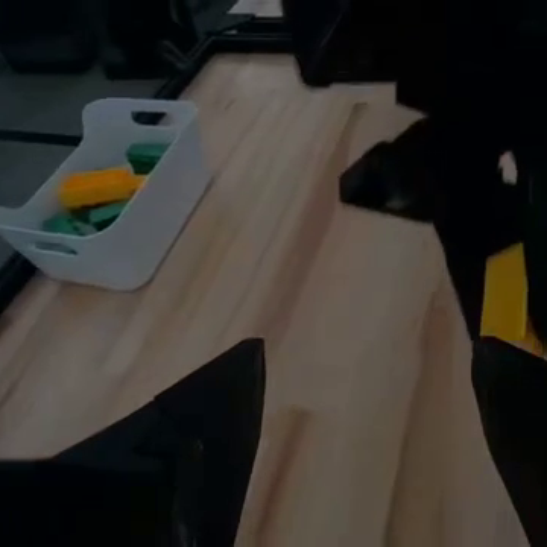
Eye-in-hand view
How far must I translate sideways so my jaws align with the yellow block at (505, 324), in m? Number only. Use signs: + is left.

-0.042

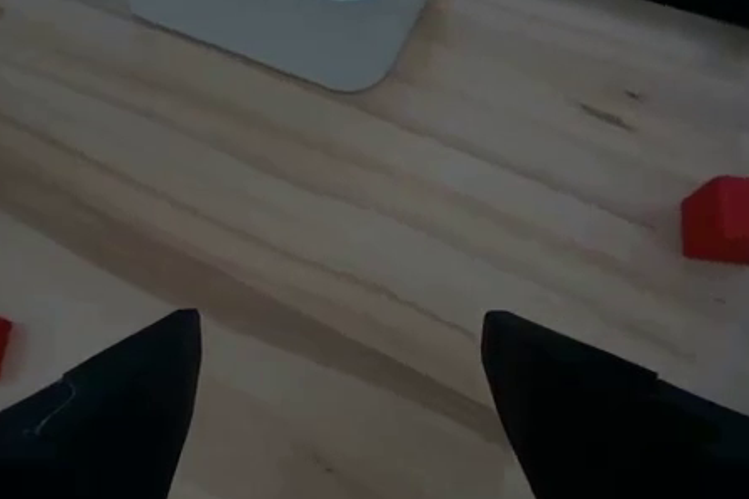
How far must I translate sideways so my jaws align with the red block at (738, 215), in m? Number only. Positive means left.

-0.181

